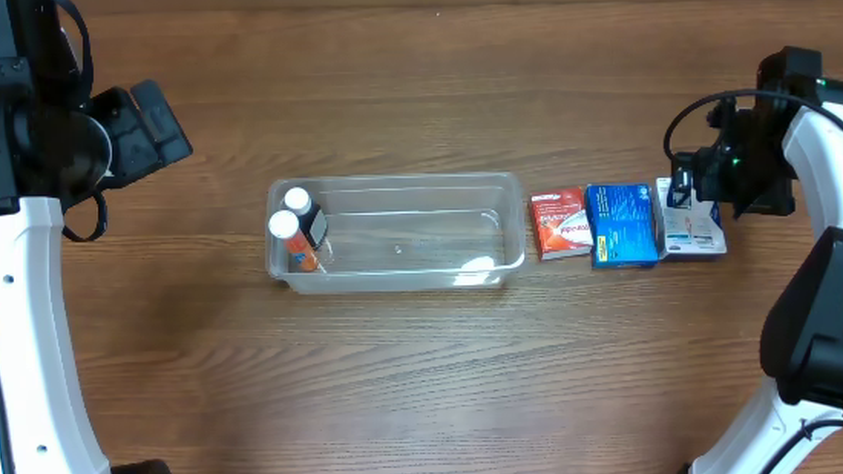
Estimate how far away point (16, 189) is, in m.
0.361
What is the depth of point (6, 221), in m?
0.362
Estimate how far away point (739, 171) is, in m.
0.763
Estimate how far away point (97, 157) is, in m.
0.494
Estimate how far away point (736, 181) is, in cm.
77.7
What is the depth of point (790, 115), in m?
0.639
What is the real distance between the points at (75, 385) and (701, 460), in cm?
56.4
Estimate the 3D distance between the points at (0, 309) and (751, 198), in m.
0.744
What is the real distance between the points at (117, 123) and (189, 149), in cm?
5.6
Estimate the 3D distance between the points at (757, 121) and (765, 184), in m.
0.108
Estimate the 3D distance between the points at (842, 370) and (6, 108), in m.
0.563
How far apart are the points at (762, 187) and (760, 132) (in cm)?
10.2
